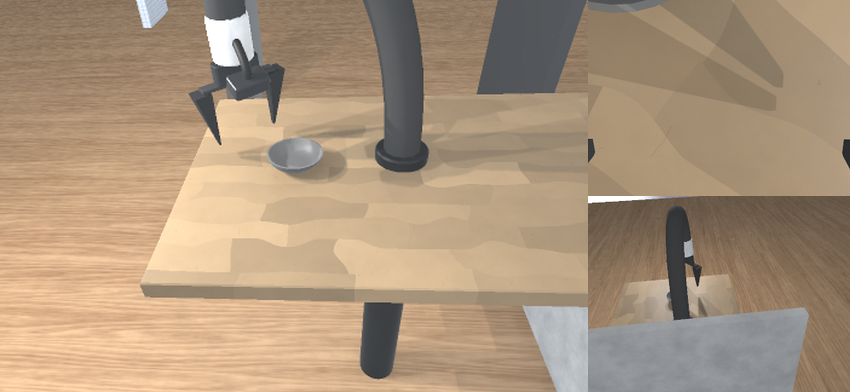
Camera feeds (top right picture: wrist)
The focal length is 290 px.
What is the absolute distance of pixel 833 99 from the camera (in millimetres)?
145

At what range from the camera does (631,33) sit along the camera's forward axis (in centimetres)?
14.5

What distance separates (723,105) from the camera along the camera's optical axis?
152 millimetres

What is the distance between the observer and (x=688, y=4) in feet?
0.451

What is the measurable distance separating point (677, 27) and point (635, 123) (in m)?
0.058

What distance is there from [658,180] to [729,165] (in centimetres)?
4.3

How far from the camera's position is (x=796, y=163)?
0.523 feet

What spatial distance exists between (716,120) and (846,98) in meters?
0.067

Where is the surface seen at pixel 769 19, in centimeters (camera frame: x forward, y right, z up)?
(13.6, 2.4, 3.6)

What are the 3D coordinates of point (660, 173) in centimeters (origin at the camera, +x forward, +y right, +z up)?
(17.1, -3.4, -4.3)

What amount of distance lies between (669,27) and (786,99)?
6.8 centimetres

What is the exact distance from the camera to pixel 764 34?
0.454 feet

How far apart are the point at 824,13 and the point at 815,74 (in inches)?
1.14

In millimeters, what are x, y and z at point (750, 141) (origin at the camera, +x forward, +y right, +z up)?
(158, 17, -23)

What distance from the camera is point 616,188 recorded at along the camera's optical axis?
0.177m

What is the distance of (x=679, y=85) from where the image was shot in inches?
5.96

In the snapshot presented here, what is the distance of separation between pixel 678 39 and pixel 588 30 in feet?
0.145

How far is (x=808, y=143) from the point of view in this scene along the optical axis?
15.5 cm
